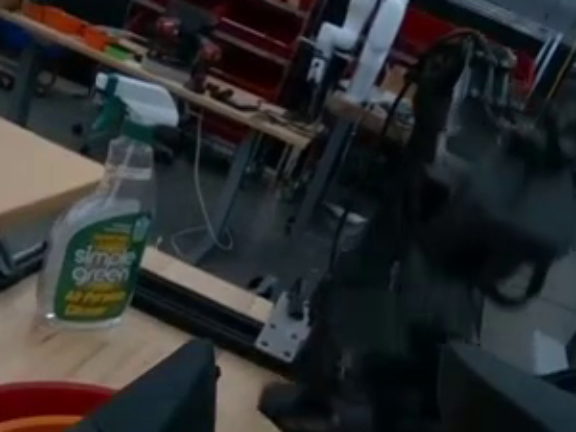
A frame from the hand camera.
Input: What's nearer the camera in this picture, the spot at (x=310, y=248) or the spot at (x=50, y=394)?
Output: The spot at (x=50, y=394)
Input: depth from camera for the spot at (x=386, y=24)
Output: 2.58 m
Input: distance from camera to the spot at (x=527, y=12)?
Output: 4.97 m
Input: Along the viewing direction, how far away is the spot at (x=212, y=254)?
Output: 3.05 m
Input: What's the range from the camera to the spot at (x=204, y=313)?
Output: 0.79 m
